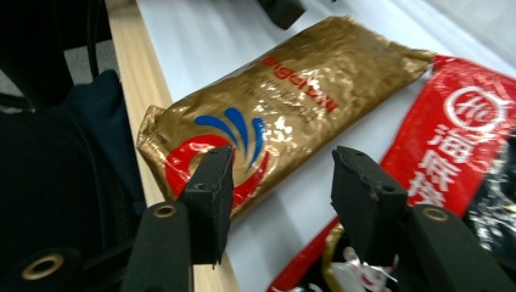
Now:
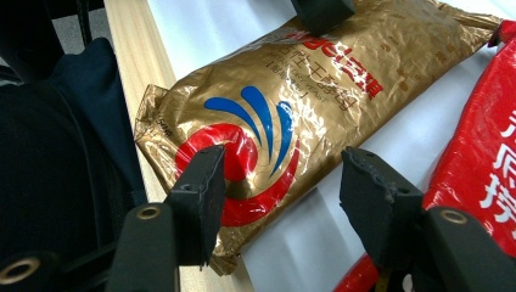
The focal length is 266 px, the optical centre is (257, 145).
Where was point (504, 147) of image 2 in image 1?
[429, 152]
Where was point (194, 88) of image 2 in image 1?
[186, 108]
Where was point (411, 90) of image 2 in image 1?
[363, 107]
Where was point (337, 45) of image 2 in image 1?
[301, 75]
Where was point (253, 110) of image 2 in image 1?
[233, 124]
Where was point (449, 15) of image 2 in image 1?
[396, 50]
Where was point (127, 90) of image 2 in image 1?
[130, 114]
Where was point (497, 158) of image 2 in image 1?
[422, 160]
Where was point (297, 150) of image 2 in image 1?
[268, 152]
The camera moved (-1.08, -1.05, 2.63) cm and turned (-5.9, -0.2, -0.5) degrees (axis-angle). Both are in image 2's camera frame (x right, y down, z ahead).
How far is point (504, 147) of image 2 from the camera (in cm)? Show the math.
In image 1: (429, 152)
Lens distortion: small
Without the rotation = (429, 152) rotated by (5.9, 0.2, 0.5) degrees = (431, 126)
Shift in x = 431 − 504 = -73 px
Pixels from centre = 431 − 257 = 174 px
Depth = (focal length × move right − pixels from centre × move ahead) / shift = (266 × (-1.08) − 174 × 2.63) / (-73) = (-287.28 − 457.62) / (-73) = -744.9 / (-73) = 10.2 cm
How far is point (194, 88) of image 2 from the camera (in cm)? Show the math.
In image 1: (186, 108)
Lens distortion: small
Without the rotation = (186, 108) rotated by (5.9, 0.2, 0.5) degrees = (186, 79)
Shift in y = 79 − 88 = -9 px, too small to triangulate
Depth ≈ 12.2 cm
